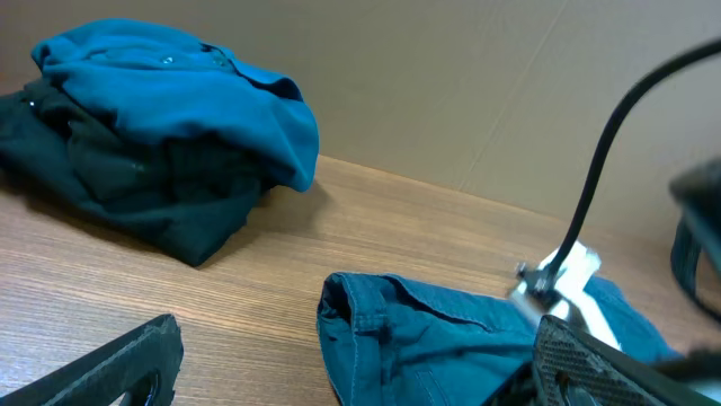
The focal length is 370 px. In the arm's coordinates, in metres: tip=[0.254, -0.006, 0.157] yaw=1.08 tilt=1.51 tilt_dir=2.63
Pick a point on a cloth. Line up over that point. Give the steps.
Cloth: at (426, 344)
Going straight down, the gripper lands: below the picture
Gap right in the picture ≈ 0.101 m
Gap up in the picture ≈ 0.133 m
Picture right, in the arm's axes = (cos(yaw), sin(yaw)) = (cos(1.08), sin(1.08)) = (0.471, 0.882)
Picture up, in the arm's axes = (-sin(yaw), cos(yaw)) = (-0.882, 0.471)
Move = gap right × picture right + gap up × picture up = 0.101 × (0.471, 0.882) + 0.133 × (-0.882, 0.471) = (-0.070, 0.152) m
Target = tip + move = (0.254, -0.006) + (-0.070, 0.152) = (0.184, 0.146) m
Length of the move = √((-0.070)² + 0.152²) = 0.167 m
Lined up before the move (within 0.02 m)? 0.167 ≥ 0.02, so no
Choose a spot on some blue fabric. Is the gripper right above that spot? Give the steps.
Blue fabric: at (166, 86)
Going straight down, the gripper lands: below the picture
Gap right in the picture ≈ -0.165 m
Gap up in the picture ≈ 0.262 m
Picture right, in the arm's axes = (cos(yaw), sin(yaw)) = (cos(1.08), sin(1.08)) = (0.471, 0.882)
Picture up, in the arm's axes = (-sin(yaw), cos(yaw)) = (-0.882, 0.471)
Move = gap right × picture right + gap up × picture up = -0.165 × (0.471, 0.882) + 0.262 × (-0.882, 0.471) = (-0.309, -0.022) m
Target = tip + move = (0.254, -0.006) + (-0.309, -0.022) = (-0.055, -0.028) m
Length of the move = √((-0.309)² + (-0.022)²) = 0.310 m
Lined up (within 0.02 m)? 0.310 ≥ 0.02, so no
